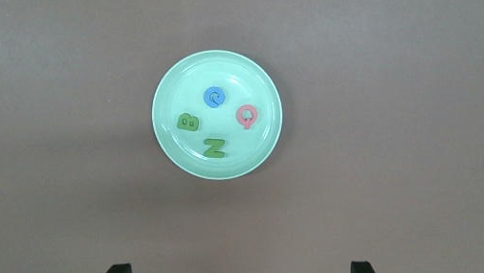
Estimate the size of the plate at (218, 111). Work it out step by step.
Physical size ≈ 19.9 cm
Edges: (217, 50), (217, 179)
Size in the image = 179 - 50 = 129 px
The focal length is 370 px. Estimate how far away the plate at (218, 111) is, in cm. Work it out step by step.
Depth = focal length * physical size / size in the image = 370 * 19.9 / 129 = 57.1 cm
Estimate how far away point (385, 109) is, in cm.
58.3
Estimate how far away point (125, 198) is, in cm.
61.3
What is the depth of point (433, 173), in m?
0.60
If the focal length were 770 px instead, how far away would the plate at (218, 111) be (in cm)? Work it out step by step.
Depth = focal length * physical size / size in the image = 770 * 19.9 / 129 = 118.8 cm
